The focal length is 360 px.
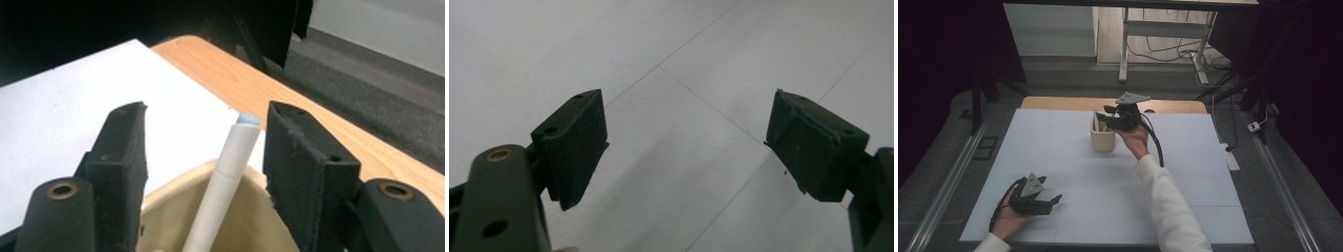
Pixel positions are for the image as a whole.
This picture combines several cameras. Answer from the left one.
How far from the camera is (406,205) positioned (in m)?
0.07

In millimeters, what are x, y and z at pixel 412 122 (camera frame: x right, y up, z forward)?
(704, 15, 1446)

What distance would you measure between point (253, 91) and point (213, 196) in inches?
11.59

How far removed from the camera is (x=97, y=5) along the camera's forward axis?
40.95 inches

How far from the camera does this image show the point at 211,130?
355mm

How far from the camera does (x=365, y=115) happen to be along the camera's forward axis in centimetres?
147.2

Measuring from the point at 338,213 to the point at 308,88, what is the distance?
61.94 inches

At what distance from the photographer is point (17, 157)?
31.3 centimetres

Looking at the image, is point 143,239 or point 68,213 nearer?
point 68,213

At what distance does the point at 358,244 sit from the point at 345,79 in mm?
1678

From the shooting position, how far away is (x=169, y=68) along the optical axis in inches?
17.26

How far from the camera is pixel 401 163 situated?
1.180 ft

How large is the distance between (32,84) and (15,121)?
68 millimetres

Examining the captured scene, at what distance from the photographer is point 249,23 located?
1413mm

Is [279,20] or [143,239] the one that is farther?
[279,20]

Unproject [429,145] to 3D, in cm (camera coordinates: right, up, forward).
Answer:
(71.3, -6.7, 135.7)

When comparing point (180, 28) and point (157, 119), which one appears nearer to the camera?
point (157, 119)
